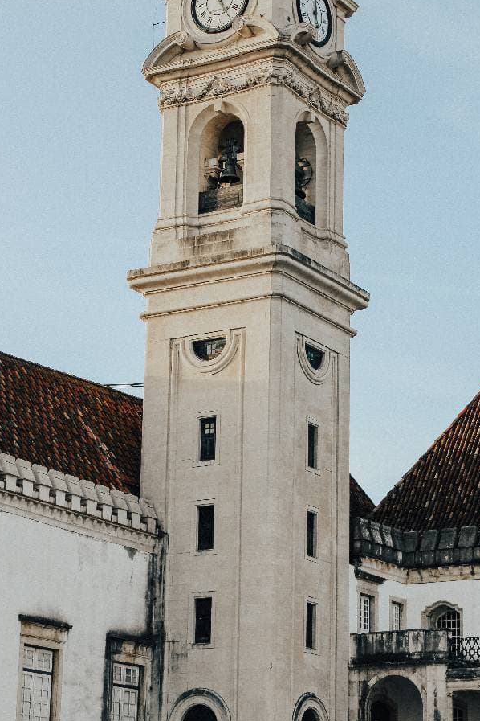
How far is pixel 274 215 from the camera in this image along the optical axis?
4181 cm

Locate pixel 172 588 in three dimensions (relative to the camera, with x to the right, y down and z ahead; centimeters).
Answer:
(-173, 583, 4079)

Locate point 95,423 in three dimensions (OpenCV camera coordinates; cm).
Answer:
(-390, 170, 4338)

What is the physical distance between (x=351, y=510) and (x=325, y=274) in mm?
7931

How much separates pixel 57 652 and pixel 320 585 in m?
7.80

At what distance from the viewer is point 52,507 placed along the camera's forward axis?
3750 centimetres

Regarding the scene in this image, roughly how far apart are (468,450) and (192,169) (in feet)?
40.0

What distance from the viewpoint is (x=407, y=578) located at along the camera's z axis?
45.5m

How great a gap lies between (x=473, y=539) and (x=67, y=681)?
1324 centimetres

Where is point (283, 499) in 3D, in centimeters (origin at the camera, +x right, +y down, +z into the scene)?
(111, 352, 4041)

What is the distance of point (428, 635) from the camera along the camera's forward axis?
41.1 meters

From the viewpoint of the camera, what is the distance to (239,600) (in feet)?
130

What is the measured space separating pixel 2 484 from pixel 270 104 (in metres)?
13.1

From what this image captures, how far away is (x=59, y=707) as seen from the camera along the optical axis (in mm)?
36794

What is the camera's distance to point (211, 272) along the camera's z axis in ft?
139

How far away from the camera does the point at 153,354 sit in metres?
43.2

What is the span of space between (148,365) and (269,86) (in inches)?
319

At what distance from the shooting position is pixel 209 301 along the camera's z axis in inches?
1670
